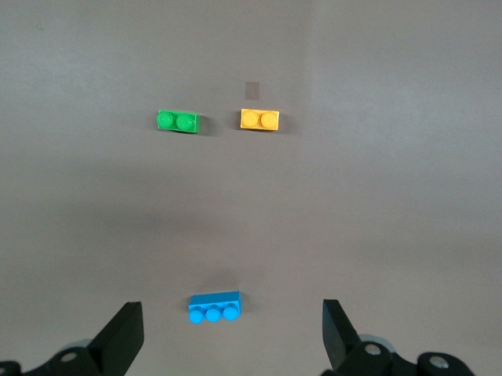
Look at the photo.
State whether the yellow block appears left or right of the gripper.
(A) left
(B) right
Answer: B
what is distance of the yellow block to the camera
(A) 90.5 cm
(B) 48.9 cm
Answer: B
Wrist camera view: which way, up or down, to aim the gripper at the yellow block?
(A) up
(B) down
Answer: A
